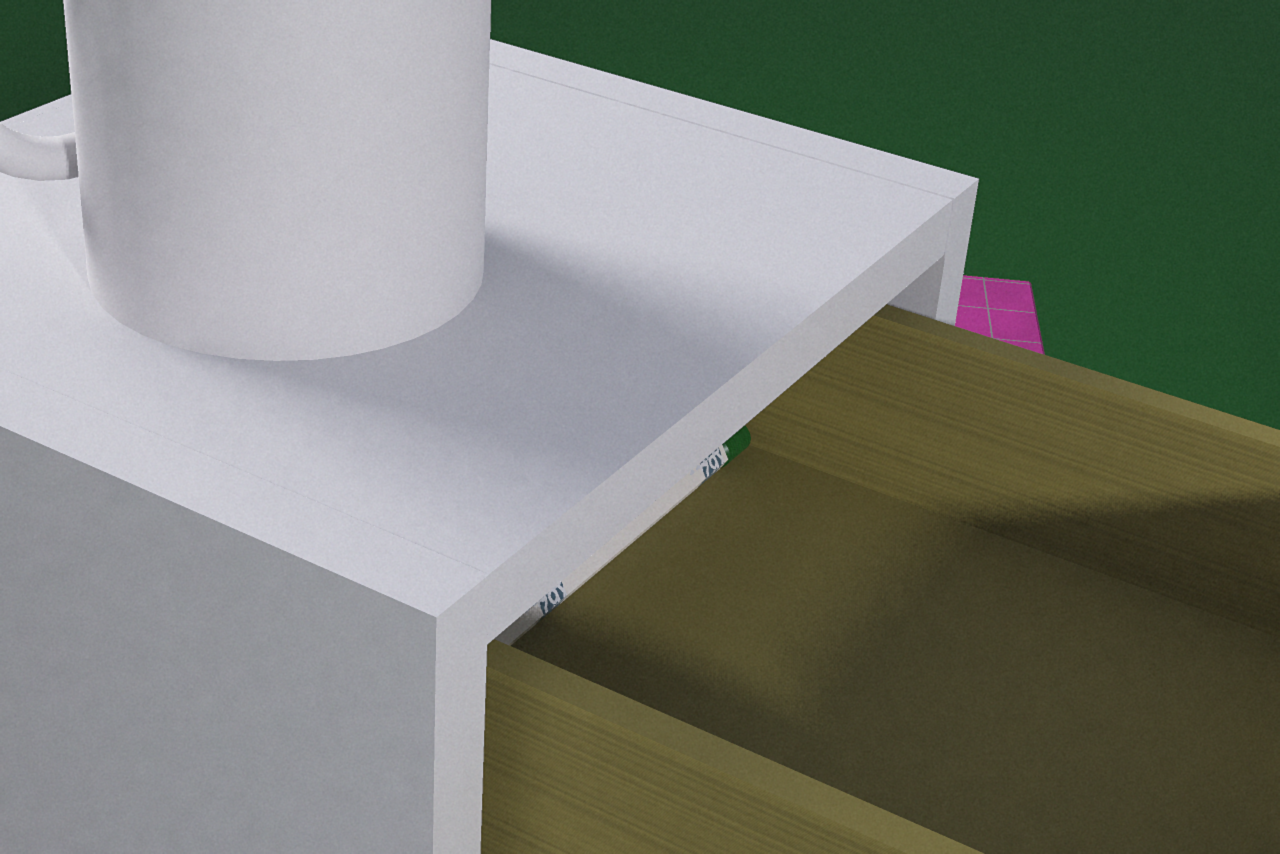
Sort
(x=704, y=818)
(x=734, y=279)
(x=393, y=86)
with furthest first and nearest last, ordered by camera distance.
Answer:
(x=734, y=279) → (x=393, y=86) → (x=704, y=818)

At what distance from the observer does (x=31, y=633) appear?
1.374ft

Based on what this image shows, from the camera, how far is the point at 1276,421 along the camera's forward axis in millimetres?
2907

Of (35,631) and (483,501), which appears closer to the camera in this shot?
(483,501)

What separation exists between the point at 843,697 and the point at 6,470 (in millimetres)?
196

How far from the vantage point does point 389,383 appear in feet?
1.375

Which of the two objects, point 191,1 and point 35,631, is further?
point 35,631

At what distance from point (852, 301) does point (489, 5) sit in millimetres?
114

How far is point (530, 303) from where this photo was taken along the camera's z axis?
45.4 centimetres

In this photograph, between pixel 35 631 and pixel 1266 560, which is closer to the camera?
pixel 35 631

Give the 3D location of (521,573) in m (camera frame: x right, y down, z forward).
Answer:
(-0.022, 0.027, 0.374)

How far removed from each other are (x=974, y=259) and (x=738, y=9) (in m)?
1.217

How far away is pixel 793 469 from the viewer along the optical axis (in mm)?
555

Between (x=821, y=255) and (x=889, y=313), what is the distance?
0.048 metres

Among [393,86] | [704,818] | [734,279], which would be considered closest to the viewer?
[704,818]

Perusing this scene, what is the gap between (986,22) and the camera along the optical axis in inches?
170.48

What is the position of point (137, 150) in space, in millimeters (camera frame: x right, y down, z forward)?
(-102, -56, 407)

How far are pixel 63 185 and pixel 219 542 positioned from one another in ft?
0.515

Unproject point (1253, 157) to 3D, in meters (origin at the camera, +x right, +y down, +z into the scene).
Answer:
(1.155, -0.508, 3.768)

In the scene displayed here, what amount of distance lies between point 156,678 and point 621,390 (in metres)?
0.112

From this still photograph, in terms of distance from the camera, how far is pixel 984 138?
12.346 feet

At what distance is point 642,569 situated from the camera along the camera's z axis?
0.509 meters

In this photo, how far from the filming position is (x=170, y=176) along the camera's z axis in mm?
406
